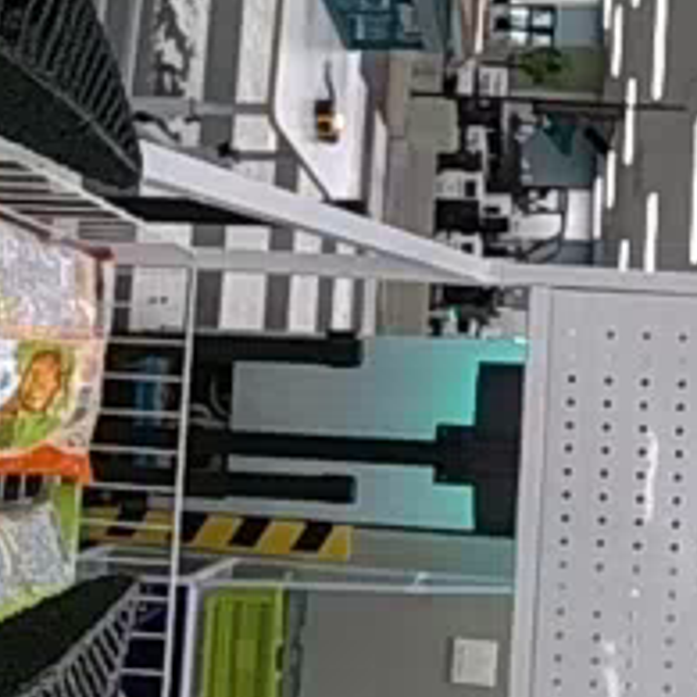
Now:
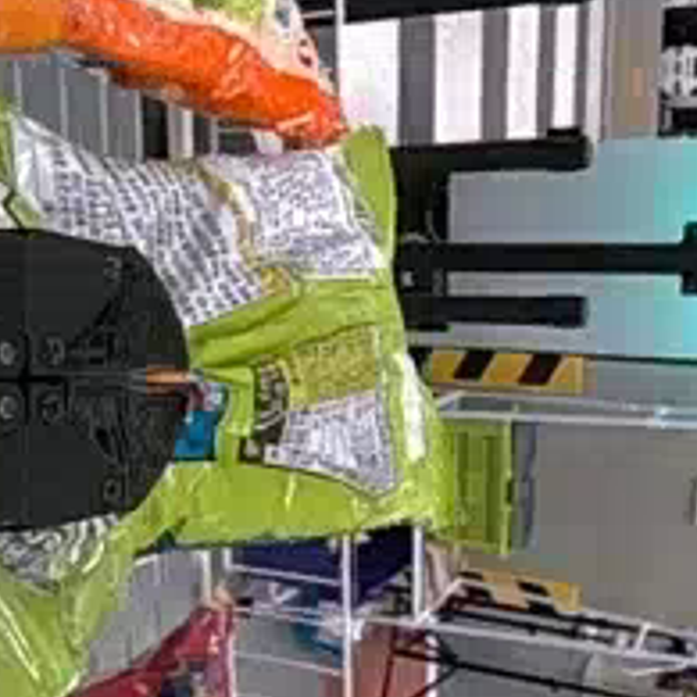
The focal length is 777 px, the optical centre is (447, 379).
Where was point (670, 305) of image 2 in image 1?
[425, 489]
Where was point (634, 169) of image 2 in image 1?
[398, 369]
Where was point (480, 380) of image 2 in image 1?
[255, 547]
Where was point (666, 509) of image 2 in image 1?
[425, 669]
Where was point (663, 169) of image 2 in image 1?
[421, 371]
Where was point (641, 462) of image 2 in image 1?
[403, 625]
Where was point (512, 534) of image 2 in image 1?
out of view
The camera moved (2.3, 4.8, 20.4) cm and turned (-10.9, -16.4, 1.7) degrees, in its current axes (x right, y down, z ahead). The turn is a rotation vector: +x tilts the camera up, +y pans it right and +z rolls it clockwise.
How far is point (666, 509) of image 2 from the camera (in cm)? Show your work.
Same point in image 1: (425, 669)
Lens distortion: small
Without the rotation = (425, 669) rotated by (10.9, 16.4, -1.7) degrees = (654, 513)
Shift in x = 654 - 666 = -12 px
Pixels from centre = 654 - 447 = 207 px
Depth = (focal length * move right - pixels from centre * move ahead) / shift = (777 * 2.3 - 207 * 20.4) / (-12) = (1787.1 - 4222.8) / (-12) = -2435.7 / (-12) = 203.0 cm
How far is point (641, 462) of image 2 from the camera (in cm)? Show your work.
Same point in image 1: (403, 625)
Lens distortion: small
Without the rotation = (403, 625) rotated by (10.9, 16.4, -1.7) degrees = (632, 471)
Shift in x = 632 - 641 = -9 px, too small to triangulate
Depth by eye ≈ 202.7 cm
